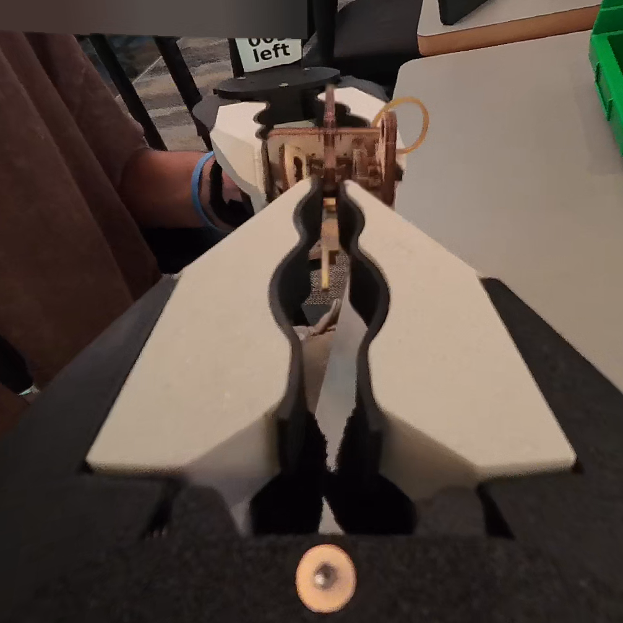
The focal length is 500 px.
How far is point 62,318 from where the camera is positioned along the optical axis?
306 mm

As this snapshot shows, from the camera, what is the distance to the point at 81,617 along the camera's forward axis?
0.174ft

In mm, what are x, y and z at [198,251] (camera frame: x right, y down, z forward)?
(-97, -57, 438)

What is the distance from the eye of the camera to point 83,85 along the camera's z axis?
36.8cm

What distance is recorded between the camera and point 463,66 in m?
0.628

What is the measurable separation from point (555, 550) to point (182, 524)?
1.66 inches

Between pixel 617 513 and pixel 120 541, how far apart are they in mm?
57

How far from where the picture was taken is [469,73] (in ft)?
2.007

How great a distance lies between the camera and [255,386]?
0.077m

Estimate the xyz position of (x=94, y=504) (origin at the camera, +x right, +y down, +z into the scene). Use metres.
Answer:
(-0.026, 0.022, 0.065)

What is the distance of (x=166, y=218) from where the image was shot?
1.359 feet

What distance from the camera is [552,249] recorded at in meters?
0.389

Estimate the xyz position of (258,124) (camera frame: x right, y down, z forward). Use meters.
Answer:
(-0.023, -0.086, 0.214)

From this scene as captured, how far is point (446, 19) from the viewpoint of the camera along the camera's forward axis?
0.671 m
